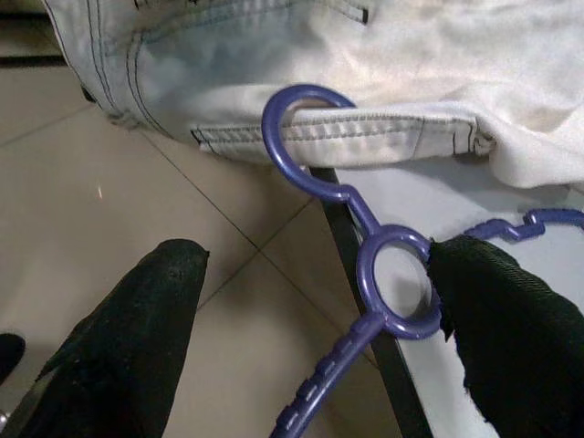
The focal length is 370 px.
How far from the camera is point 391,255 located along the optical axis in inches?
5.68

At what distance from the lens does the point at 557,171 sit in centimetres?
14.5

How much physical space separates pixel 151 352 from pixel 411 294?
10.3 centimetres

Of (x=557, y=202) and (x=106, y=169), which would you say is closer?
(x=557, y=202)

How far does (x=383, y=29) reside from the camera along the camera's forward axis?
16.3cm

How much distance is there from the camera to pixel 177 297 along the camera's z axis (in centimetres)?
7.9

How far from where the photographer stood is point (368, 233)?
14.1cm

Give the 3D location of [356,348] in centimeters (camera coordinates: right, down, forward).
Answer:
(2.1, 4.5, 12.1)

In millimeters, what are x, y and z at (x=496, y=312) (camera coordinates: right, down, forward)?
(41, 20, 73)

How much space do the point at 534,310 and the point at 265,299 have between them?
829 millimetres

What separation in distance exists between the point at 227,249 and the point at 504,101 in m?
0.778

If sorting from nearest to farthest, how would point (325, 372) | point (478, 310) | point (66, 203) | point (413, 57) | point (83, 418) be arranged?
point (83, 418) → point (478, 310) → point (325, 372) → point (413, 57) → point (66, 203)

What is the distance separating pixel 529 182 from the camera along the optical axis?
14.7 cm

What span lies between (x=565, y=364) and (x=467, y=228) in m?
0.116

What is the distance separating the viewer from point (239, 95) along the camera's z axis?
152 mm

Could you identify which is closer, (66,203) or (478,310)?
(478,310)

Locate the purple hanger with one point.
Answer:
[389, 274]

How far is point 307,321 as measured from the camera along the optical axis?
874 millimetres
